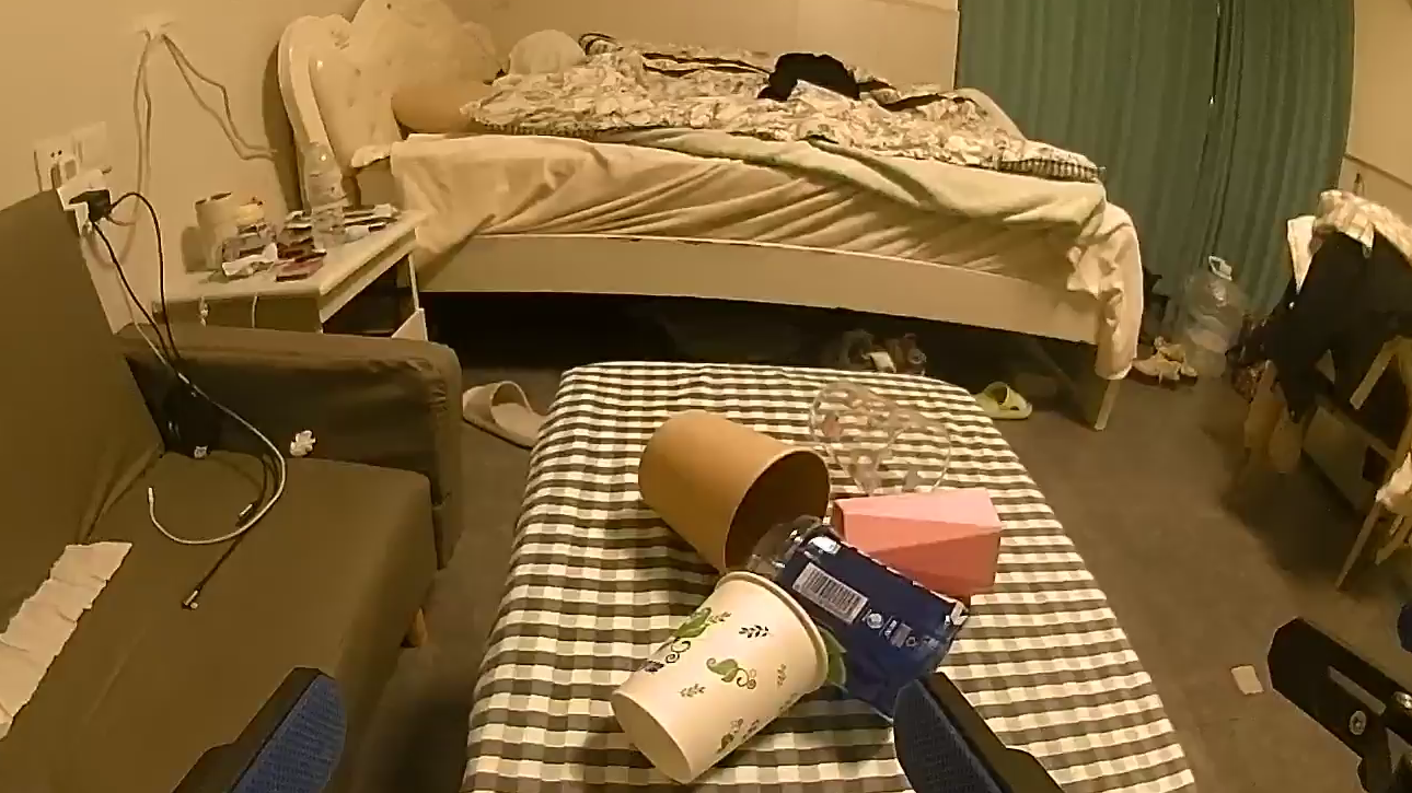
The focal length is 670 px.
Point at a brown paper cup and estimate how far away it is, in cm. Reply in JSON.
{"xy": [729, 492], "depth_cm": 34.7}
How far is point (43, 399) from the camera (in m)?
0.64
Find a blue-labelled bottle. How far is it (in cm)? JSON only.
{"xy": [871, 624], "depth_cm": 28.8}
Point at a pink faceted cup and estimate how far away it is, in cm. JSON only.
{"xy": [915, 541], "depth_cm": 35.0}
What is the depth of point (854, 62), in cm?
228.0
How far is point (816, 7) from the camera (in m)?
2.15
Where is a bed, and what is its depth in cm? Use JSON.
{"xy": [751, 197], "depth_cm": 133.6}
